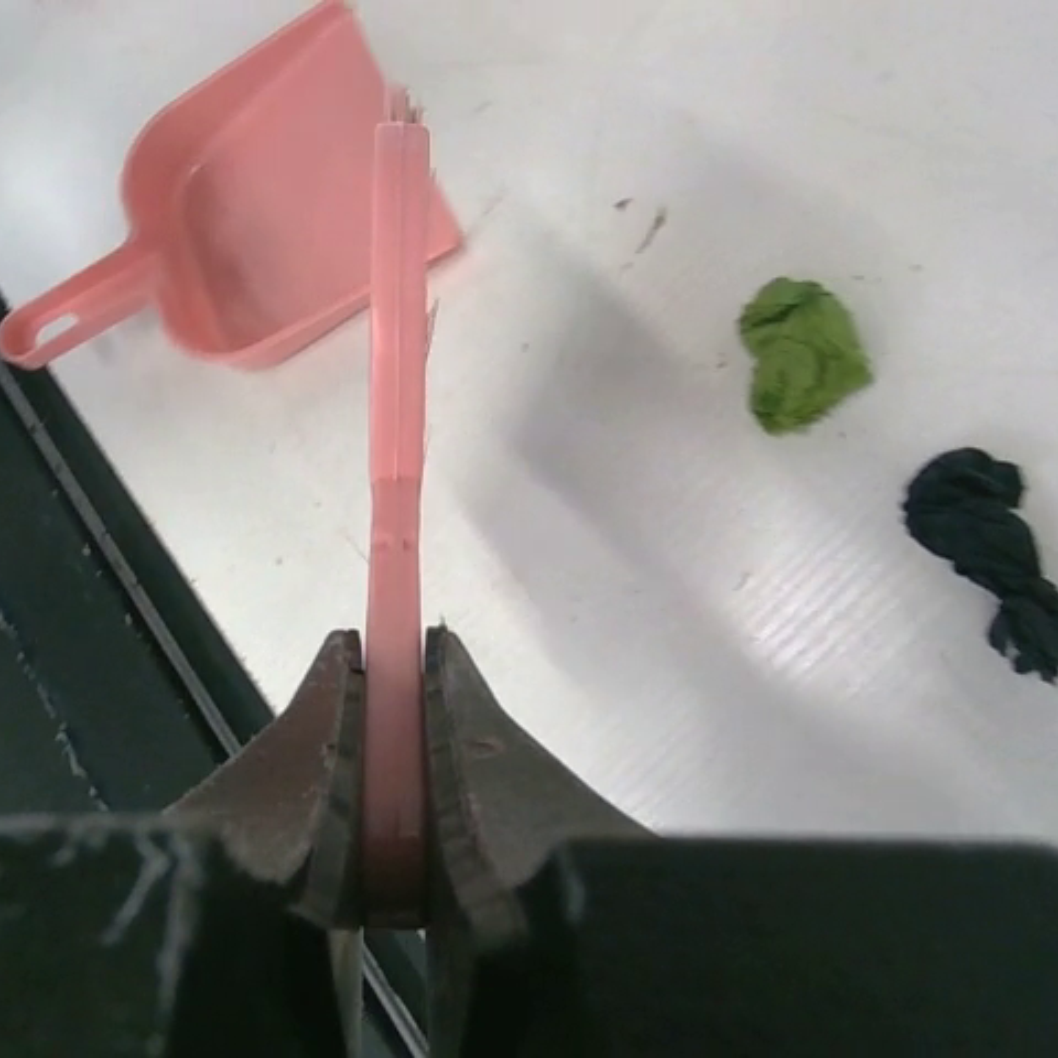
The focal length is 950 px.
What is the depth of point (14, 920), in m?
0.032
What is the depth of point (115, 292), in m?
0.414
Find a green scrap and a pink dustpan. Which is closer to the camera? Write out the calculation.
Green scrap: pixel (799, 325), depth ≈ 28.7 cm
Pink dustpan: pixel (245, 181), depth ≈ 43.4 cm
Depths: 28.7 < 43.4
Closer to the camera: green scrap
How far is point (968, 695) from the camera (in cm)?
26.8
